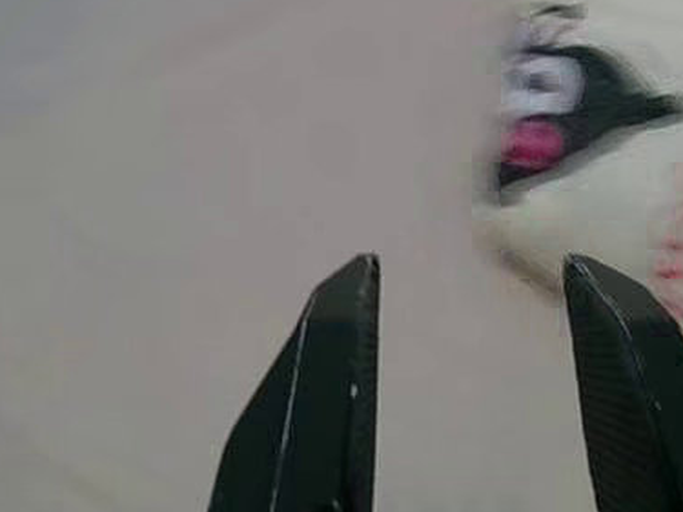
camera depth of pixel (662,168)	14.7 in
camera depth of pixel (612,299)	3.7 in
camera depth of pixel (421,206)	20.2 in
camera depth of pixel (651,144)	15.1 in
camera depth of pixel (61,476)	17.3 in
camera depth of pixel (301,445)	3.0 in
